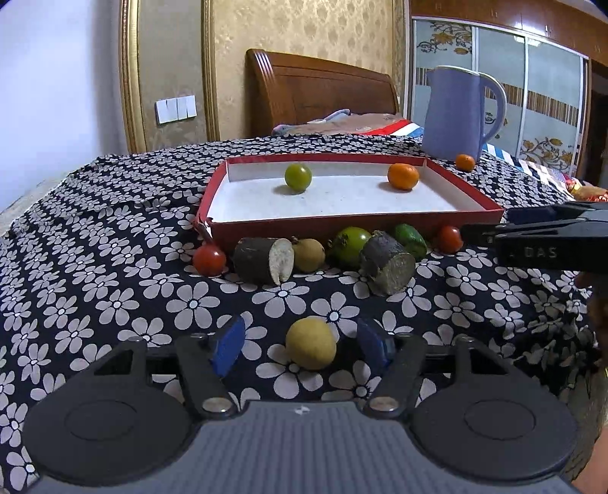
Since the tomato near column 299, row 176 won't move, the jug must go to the left in the image to meet it.
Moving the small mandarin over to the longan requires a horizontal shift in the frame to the left.
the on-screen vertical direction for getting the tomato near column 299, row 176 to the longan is down
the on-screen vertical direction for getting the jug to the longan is down
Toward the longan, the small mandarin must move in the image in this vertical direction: down.
